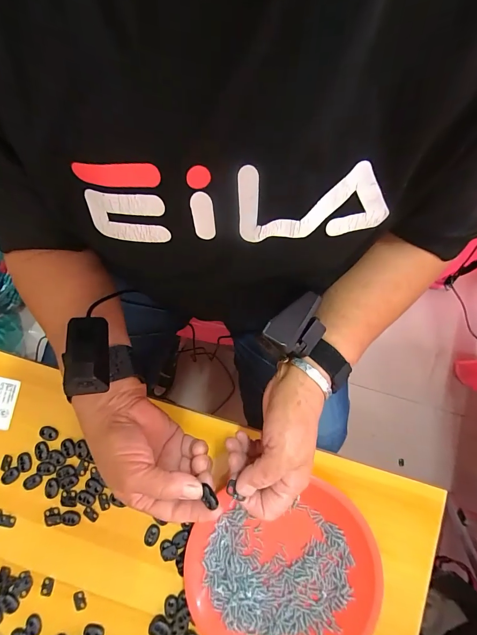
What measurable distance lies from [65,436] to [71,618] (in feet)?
0.62

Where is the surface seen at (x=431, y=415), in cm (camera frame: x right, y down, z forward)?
(48.8, 24.8, 81.2)

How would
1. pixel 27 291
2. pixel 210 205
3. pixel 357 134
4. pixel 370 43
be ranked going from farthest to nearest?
pixel 27 291, pixel 210 205, pixel 357 134, pixel 370 43

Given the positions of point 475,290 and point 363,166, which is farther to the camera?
point 475,290

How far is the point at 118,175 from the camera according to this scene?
0.21 meters

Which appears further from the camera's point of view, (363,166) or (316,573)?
(316,573)

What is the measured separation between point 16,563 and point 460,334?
989 mm

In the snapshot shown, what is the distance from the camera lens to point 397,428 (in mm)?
836

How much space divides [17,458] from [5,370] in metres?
0.10

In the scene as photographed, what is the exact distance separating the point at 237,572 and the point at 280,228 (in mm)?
354

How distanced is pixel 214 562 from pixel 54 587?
183 millimetres

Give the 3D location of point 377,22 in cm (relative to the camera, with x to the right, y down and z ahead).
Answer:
(6.3, -13.4, 14.6)

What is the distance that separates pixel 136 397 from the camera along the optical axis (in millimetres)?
296

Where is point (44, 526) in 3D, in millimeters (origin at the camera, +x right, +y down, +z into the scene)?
(-220, 237, 364)

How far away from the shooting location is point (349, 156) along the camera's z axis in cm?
19.8

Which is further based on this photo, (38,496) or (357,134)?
(38,496)

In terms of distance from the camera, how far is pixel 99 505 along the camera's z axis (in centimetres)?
36.3

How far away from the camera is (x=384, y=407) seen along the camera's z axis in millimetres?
868

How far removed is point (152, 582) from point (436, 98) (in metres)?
0.49

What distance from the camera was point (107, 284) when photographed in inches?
13.71

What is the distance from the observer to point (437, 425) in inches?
31.50

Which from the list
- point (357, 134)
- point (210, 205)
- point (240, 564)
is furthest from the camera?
point (240, 564)

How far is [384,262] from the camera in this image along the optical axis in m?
0.30
